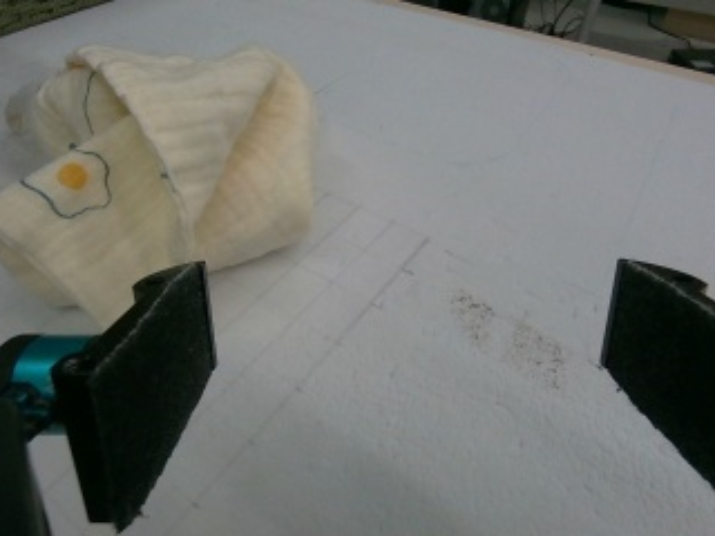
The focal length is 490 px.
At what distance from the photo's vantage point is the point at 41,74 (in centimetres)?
34.2

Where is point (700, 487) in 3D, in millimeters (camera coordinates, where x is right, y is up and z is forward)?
(105, -68, 148)

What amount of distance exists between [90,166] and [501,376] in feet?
0.543

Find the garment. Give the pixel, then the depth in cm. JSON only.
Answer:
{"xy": [197, 135], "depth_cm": 16.7}

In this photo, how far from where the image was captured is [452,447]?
0.156 m

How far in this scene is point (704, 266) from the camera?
21.5 cm

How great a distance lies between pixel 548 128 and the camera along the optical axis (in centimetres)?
29.7

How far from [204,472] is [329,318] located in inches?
2.80

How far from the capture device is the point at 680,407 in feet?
0.258

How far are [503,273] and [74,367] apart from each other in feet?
0.588

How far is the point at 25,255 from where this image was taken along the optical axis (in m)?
0.160

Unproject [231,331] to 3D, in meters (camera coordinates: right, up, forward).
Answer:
(-0.049, -0.025, 0.187)

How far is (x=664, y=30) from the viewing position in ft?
6.948

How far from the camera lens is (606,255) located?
0.219 metres

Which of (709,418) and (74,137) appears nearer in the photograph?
(709,418)

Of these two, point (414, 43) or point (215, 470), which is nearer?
point (215, 470)

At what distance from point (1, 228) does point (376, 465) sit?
14.1 centimetres
